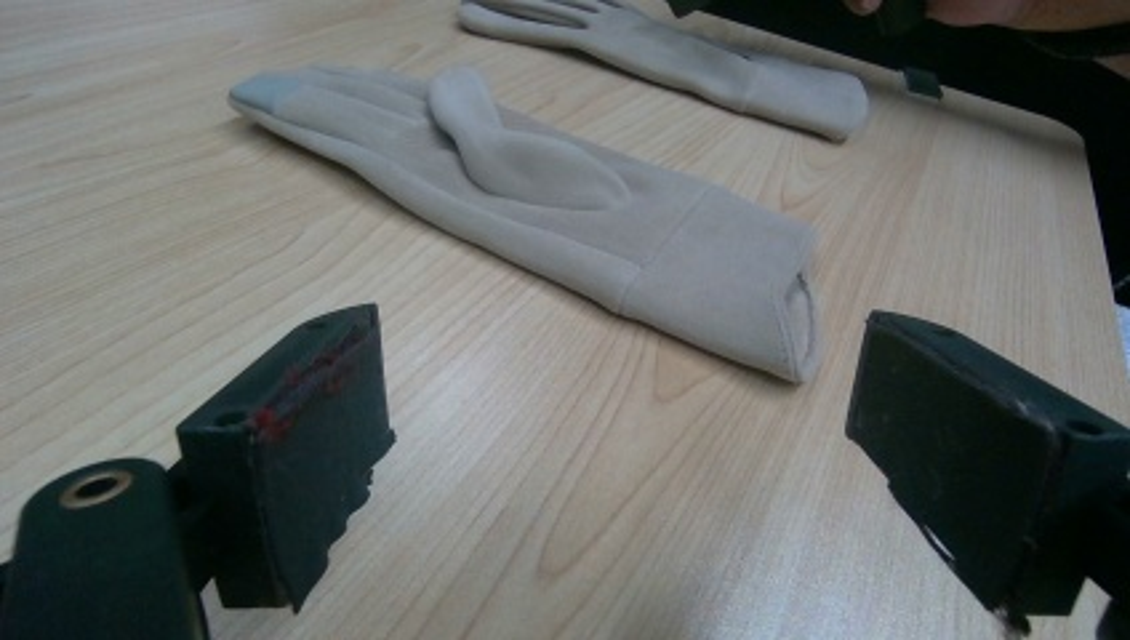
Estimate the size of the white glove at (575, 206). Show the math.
Physical size: about 23.1 cm
Opposite edges: (284, 72), (814, 316)
Size in pixels = sqrt((814 - 284)^2 + (316 - 72)^2) = 583 px
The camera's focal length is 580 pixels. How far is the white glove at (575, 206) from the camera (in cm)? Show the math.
Distance = focal length * physical size / size in pixels = 580 * 23.1 / 583 = 23.0 cm
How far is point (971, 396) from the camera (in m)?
0.072
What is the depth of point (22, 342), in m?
0.150
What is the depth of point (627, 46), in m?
0.338
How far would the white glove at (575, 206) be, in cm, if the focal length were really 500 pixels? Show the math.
Distance = focal length * physical size / size in pixels = 500 * 23.1 / 583 = 19.8 cm
